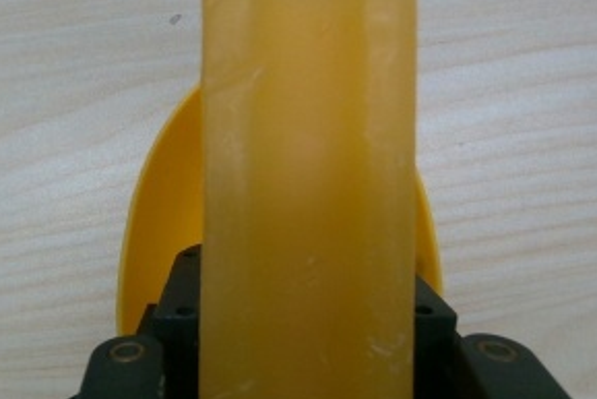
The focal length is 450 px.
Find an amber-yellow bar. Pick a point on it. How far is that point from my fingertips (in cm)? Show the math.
Where the fingertips would meet: pixel (288, 271), depth ≈ 11.2 cm
Amber-yellow bar: pixel (306, 56), depth ≈ 6.3 cm
Ahead = object depth - fingertip depth = 6.3 - 11.2 = -4.9 cm
Right of the fingertips ≈ -0.2 cm
Down from the fingertips ≈ -3.3 cm
Straight-line distance = √(ahead² + right² + down²) = √((-4.9)² + (-0.2)² + (-3.3)²) = 5.9 cm
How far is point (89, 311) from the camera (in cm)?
16.3
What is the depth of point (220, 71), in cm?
6.6
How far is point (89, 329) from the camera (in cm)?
16.3
